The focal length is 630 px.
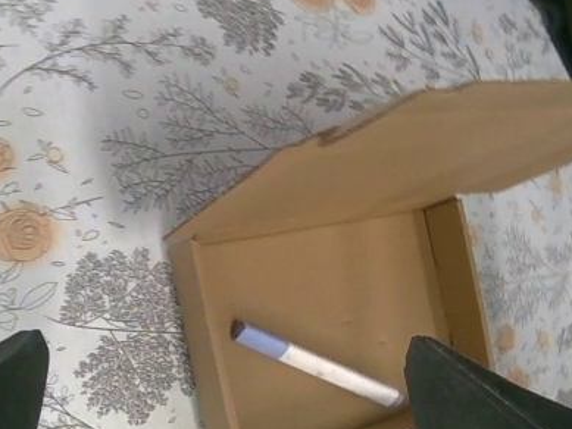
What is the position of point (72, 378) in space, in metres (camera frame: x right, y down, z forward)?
(-0.105, 0.080, 0.298)

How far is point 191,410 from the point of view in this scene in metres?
0.330

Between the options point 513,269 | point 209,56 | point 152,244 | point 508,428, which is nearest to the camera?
point 508,428

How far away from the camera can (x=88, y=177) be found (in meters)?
0.321

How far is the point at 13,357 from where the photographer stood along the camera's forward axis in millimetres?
121

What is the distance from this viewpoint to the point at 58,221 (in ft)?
1.011

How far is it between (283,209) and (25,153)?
0.425 ft

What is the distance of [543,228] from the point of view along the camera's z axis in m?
0.526

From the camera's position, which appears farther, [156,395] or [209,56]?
[209,56]

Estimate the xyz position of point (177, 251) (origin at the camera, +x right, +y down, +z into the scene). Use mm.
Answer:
(-57, 20, 327)

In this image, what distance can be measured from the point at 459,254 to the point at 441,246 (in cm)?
1.5

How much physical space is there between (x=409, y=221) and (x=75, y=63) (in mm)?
239

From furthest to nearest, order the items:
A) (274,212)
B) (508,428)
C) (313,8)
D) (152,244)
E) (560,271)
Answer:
1. (560,271)
2. (313,8)
3. (152,244)
4. (274,212)
5. (508,428)

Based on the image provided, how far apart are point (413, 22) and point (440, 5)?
0.036 m

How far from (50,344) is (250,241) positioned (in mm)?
127

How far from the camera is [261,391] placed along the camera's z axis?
13.95 inches

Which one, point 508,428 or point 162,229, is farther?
point 162,229

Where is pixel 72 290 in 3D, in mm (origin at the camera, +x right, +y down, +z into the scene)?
(-107, 38, 306)

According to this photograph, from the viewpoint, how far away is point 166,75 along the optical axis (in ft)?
1.170

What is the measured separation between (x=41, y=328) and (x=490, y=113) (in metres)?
0.220

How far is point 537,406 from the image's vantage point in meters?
0.101

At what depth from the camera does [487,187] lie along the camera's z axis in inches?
16.32

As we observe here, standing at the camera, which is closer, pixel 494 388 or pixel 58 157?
pixel 494 388
